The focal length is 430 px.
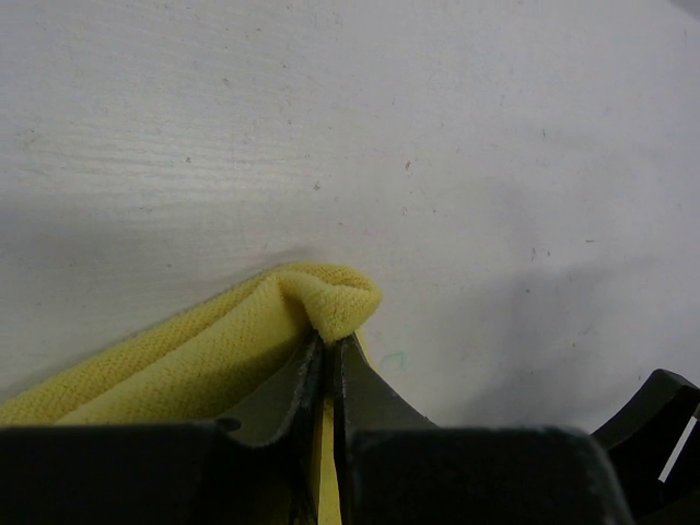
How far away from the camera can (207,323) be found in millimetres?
130

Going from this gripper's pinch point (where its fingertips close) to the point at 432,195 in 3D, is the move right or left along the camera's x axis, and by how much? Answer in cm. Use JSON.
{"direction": "right", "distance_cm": 4.1}

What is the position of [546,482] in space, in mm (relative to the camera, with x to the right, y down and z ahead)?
(14, 16, 31)

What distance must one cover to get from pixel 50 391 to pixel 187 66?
0.096m

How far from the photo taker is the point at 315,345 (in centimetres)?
12.5

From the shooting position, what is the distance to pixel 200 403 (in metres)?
0.123

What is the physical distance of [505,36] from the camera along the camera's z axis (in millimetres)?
205

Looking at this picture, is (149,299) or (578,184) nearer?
(149,299)

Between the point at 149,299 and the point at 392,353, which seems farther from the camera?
the point at 392,353

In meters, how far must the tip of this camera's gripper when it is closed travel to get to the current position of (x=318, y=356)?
0.029

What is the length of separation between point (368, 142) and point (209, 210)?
66 millimetres

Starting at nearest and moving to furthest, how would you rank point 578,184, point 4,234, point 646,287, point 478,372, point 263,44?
point 4,234
point 263,44
point 478,372
point 578,184
point 646,287

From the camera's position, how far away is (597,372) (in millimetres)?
289

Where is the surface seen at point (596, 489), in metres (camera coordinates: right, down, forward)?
(0.017, 0.016, 0.031)

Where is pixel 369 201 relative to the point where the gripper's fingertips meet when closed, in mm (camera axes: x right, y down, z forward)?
(13, -49, 17)

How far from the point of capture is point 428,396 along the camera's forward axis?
19.3cm

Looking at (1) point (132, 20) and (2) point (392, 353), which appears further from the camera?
(2) point (392, 353)

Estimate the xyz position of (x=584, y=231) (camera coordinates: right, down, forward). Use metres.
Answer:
(0.141, -0.022, 0.263)

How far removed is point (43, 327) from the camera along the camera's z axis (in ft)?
0.356

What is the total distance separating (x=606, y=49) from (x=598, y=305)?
0.533 feet

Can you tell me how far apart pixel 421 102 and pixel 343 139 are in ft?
0.144

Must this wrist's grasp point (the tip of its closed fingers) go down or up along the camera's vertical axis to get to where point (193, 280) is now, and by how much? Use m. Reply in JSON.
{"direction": "up", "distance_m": 0.020}

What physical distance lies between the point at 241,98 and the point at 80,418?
3.99 inches

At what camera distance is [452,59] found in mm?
186

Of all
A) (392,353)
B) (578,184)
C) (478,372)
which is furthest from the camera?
(578,184)

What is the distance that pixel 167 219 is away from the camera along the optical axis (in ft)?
0.407
